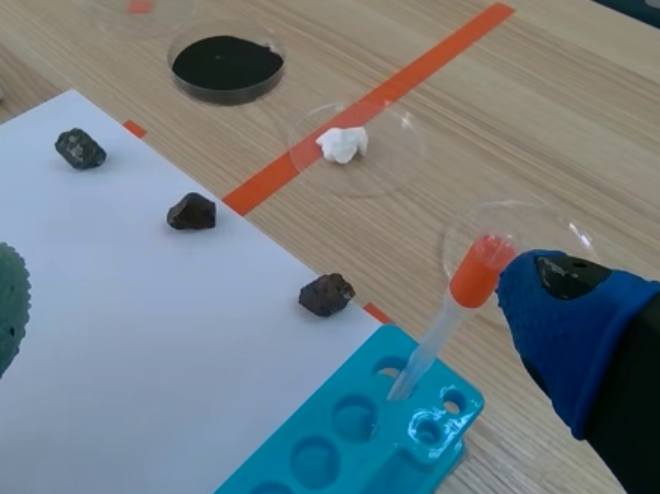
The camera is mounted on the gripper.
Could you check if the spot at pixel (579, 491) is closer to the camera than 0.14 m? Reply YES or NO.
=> NO
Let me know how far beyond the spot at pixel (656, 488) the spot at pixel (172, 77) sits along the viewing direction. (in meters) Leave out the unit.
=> 0.360
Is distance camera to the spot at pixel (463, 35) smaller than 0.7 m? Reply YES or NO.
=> YES
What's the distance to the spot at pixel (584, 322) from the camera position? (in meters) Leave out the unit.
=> 0.092
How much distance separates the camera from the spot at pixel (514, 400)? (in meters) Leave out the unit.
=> 0.304
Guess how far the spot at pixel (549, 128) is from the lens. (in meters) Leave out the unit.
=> 0.429
